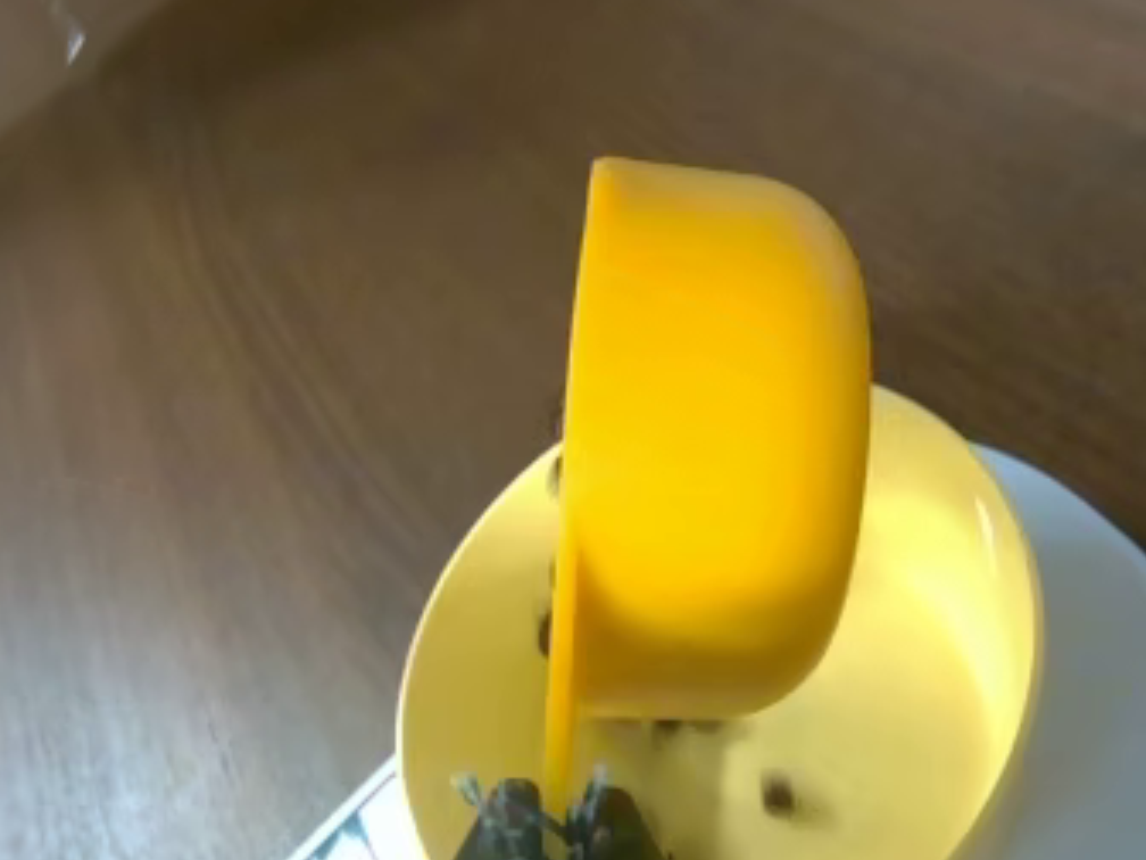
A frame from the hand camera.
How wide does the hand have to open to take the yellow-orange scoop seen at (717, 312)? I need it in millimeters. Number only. 29
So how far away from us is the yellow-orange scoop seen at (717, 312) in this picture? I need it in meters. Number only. 0.104
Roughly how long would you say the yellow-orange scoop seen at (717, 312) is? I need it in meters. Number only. 0.056
